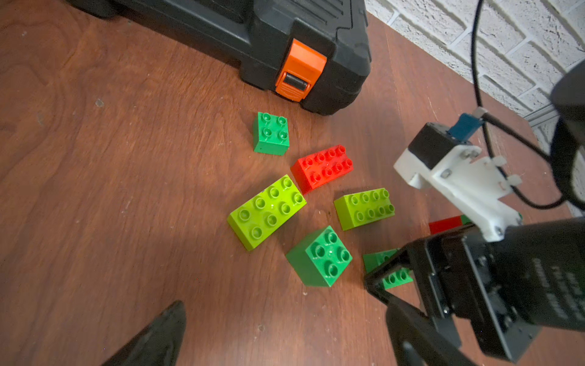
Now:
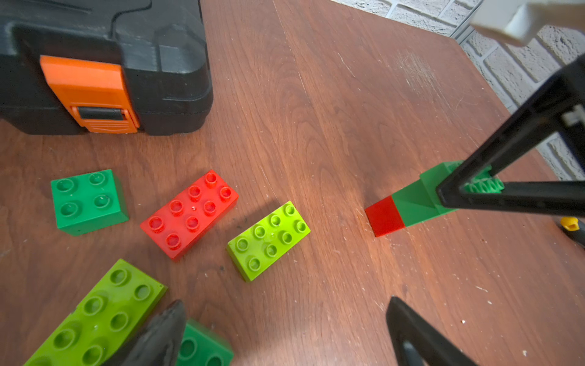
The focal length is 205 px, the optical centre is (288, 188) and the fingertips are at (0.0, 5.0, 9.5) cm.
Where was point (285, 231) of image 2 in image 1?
[380, 205]
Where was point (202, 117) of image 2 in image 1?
[340, 107]
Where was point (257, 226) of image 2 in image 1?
[363, 193]
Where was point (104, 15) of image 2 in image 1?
[332, 27]
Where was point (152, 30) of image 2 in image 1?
[353, 43]
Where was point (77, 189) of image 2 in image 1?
[270, 122]
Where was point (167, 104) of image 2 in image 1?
[335, 90]
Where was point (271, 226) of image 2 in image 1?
[372, 198]
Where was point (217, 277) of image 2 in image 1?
[325, 217]
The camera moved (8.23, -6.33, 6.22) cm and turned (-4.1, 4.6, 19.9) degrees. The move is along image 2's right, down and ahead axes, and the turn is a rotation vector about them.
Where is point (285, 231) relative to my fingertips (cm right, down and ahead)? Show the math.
Same point in image 1: (380, 205)
Lens distortion: small
Corrected for the turn = (380, 205) rotated by (4.1, -4.6, -19.9) degrees = (359, 162)
Shift in x = 359 - 285 = 74 px
Pixels from centre = 359 - 288 = 71 px
Depth = (focal length * move right - pixels from centre * move ahead) / shift = (205 * 8.23 - 71 * 6.22) / 74 = (1687.15 - 441.62) / 74 = 1245.53 / 74 = 16.8 cm
Right of the camera ~ -0.3 cm
Down from the camera ~ 3.3 cm
Offset = (right, down, depth) - fingertips = (-0.3, 3.3, 16.8) - (0.0, 5.0, 9.5) = (-0.3, -1.7, 7.3) cm
If I closed now, would that point be between the fingertips? no
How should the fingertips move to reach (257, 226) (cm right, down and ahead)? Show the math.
Same point in image 1: (363, 193)
Lens distortion: small
Corrected for the turn = (363, 193) rotated by (4.1, -4.6, -19.9) degrees = (340, 156)
Shift in x = 340 - 257 = 83 px
Pixels from centre = 340 - 288 = 52 px
Depth = (focal length * move right - pixels from centre * move ahead) / shift = (205 * 8.23 - 52 * 6.22) / 83 = (1687.15 - 323.44) / 83 = 1363.71 / 83 = 16.4 cm
Right of the camera ~ -2.5 cm
Down from the camera ~ 2.9 cm
Offset = (right, down, depth) - fingertips = (-2.5, 2.9, 16.4) - (0.0, 5.0, 9.5) = (-2.5, -2.1, 6.9) cm
If I closed now, would that point be between the fingertips? no
